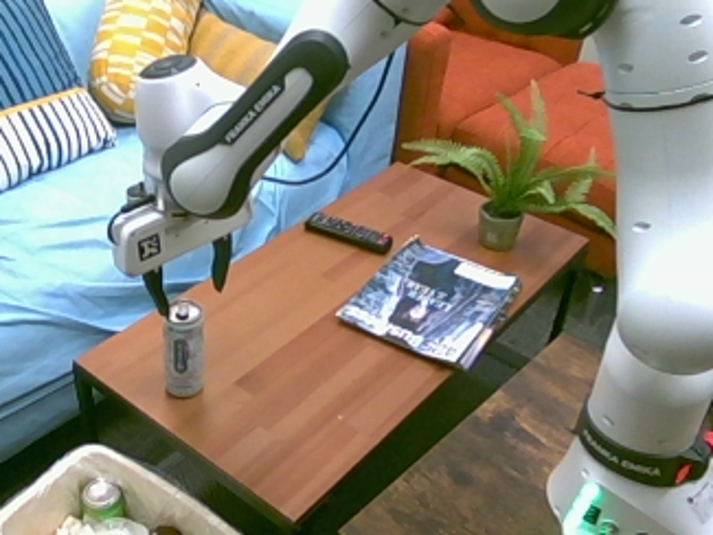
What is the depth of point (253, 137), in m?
0.863
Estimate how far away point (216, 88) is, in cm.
96.9
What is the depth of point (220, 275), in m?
1.188
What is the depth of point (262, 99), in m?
0.840
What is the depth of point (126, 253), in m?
1.056
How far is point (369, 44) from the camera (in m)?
0.813
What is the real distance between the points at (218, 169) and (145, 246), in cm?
21.9
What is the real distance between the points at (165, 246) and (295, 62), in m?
0.356
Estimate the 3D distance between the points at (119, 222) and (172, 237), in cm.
7.7
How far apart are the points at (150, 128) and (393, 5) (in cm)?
32.9
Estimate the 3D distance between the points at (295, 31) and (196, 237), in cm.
36.6
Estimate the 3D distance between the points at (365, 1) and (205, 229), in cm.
41.4
